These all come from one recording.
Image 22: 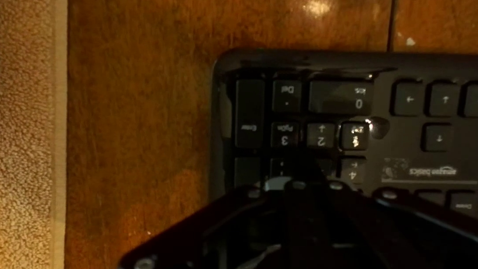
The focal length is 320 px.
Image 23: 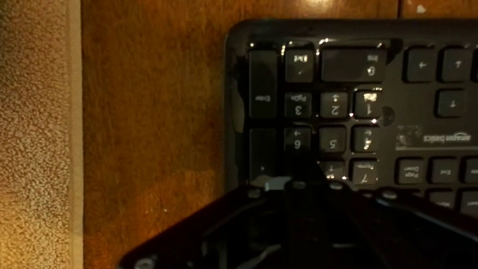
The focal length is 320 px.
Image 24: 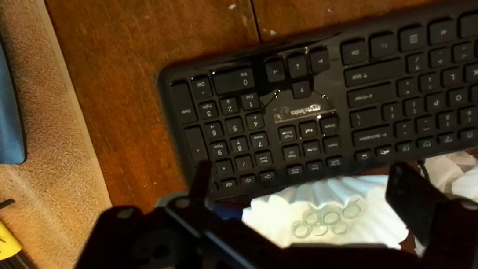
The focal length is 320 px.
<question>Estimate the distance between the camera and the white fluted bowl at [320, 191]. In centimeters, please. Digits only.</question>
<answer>29.6</answer>
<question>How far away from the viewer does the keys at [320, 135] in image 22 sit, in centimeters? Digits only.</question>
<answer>16.9</answer>
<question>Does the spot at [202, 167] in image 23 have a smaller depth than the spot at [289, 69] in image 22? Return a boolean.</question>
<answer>false</answer>
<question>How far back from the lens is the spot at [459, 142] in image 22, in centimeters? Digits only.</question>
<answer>17.5</answer>
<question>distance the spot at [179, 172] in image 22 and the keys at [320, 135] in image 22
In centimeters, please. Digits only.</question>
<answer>8.4</answer>
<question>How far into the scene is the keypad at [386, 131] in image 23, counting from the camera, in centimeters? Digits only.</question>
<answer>17.6</answer>
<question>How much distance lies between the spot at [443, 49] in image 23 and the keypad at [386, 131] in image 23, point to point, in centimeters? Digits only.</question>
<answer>5.1</answer>
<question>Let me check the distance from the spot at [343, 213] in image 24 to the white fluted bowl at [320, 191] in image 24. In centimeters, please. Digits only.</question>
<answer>6.9</answer>
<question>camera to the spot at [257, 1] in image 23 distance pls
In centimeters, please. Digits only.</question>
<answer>17.4</answer>
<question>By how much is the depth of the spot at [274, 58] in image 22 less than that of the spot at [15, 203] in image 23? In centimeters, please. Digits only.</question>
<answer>2.8</answer>
